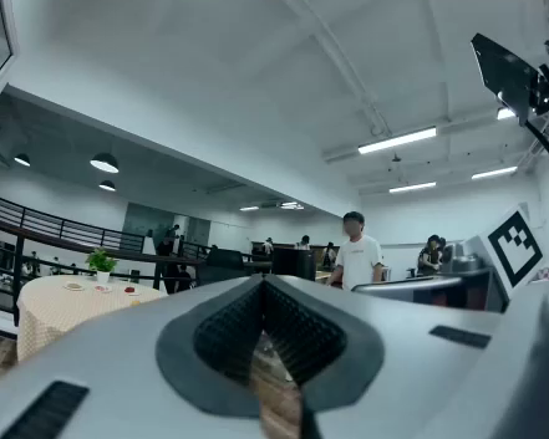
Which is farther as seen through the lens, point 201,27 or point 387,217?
point 387,217

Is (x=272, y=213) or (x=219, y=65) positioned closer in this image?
(x=219, y=65)

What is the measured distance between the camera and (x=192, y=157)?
2016 millimetres

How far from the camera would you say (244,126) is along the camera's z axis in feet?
8.69

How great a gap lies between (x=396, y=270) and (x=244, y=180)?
19.677 feet

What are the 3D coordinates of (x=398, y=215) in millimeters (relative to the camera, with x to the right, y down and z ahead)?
(4266, 7, 5913)

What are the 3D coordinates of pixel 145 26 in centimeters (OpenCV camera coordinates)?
(-172.9, -251.1, 131.7)

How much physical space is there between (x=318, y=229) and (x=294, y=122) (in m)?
4.59

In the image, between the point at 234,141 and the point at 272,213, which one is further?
the point at 272,213

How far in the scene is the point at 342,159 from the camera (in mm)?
4361

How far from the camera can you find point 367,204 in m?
6.45

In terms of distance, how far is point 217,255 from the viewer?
177.8cm

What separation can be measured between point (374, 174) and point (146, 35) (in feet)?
20.61

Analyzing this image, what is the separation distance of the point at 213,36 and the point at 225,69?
1.929 ft

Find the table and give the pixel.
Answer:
[66, 305]

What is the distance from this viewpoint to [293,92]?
2.88 meters

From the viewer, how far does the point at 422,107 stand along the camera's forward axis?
2761 millimetres

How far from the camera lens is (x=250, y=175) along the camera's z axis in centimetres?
269.0
